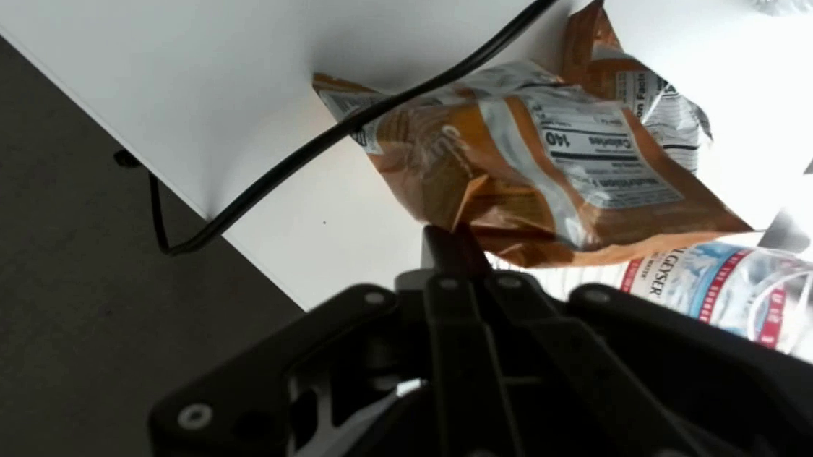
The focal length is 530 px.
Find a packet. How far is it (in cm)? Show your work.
Location: (605, 71)
Edges: (569, 22), (697, 167)
Size in pixels = √((697 - 569)² + (167 - 22)²) = 193 px
Physical size ≈ 11.9 cm
Distance = focal length · physical size / size in pixels = 530 · 11.9 / 193 = 32.7 cm
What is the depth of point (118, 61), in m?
0.219
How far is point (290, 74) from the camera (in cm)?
25.5
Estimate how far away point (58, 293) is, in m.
0.929
